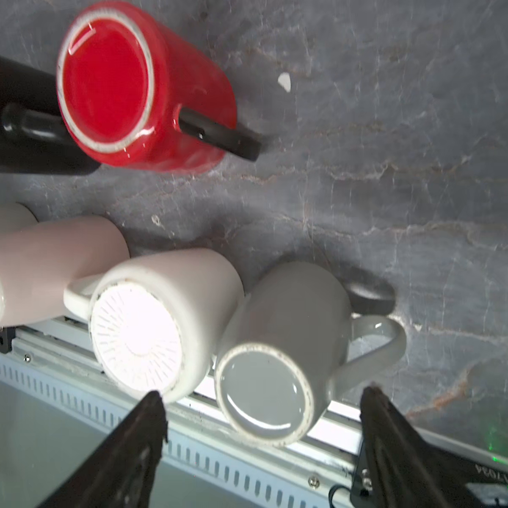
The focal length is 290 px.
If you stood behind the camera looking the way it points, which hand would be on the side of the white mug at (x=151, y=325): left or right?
left
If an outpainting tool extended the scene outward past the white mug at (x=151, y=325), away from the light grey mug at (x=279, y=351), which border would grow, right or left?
left
